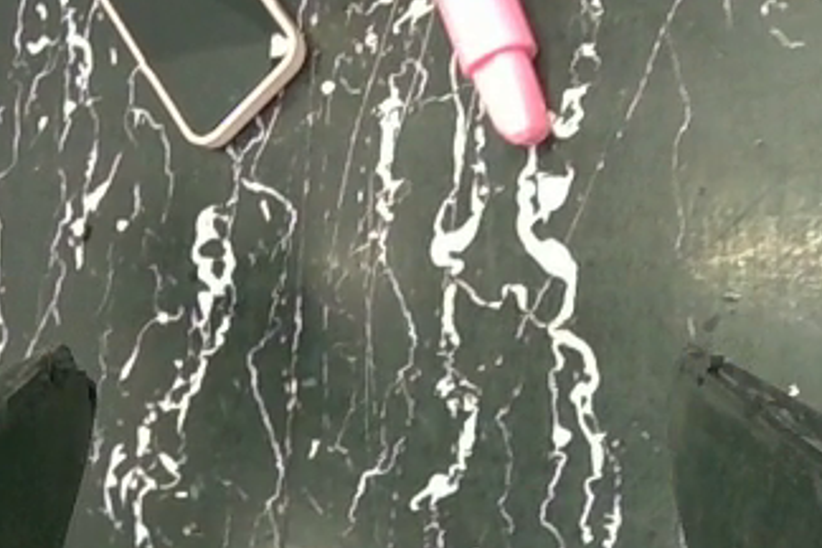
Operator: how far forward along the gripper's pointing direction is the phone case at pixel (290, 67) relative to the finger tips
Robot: Around 28.4 centimetres to go.
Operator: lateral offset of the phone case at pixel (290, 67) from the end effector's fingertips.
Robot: Looks like 4.3 centimetres to the left.
